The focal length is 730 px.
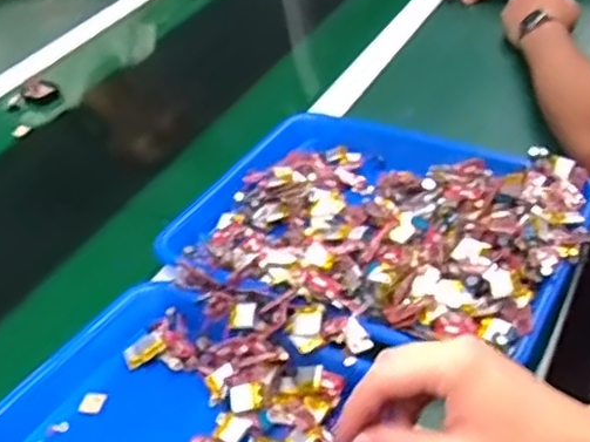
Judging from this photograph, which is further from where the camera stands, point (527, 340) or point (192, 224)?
point (192, 224)

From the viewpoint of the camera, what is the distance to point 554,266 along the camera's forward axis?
539 mm

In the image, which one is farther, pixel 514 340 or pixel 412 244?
pixel 412 244

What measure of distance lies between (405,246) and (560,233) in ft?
0.41

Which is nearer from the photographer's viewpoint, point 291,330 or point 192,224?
point 291,330

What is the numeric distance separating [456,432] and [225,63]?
1.27 meters

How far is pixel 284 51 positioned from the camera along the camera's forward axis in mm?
1539

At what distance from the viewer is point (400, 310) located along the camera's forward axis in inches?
21.13

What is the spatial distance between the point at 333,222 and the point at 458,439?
314 mm

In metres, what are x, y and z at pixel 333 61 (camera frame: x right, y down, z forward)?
(0.112, -0.430, 1.991)

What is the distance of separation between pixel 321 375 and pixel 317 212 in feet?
0.60

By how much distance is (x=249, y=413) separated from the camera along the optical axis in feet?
1.67

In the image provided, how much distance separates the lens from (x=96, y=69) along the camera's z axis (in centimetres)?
153.5

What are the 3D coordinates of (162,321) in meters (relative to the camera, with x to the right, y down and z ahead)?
(-0.099, 0.079, 0.585)

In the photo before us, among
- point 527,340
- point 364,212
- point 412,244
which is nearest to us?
point 527,340

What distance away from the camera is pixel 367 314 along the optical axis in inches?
21.29

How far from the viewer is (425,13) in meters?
1.02

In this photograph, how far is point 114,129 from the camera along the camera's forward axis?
157.5 cm

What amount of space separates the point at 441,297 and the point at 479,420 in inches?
7.85

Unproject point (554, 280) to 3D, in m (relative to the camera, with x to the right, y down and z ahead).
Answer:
(0.198, 0.046, 0.536)

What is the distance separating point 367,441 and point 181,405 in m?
0.20

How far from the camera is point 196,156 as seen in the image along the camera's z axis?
1.59m

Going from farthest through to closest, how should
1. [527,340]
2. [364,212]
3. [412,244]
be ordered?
[364,212] → [412,244] → [527,340]
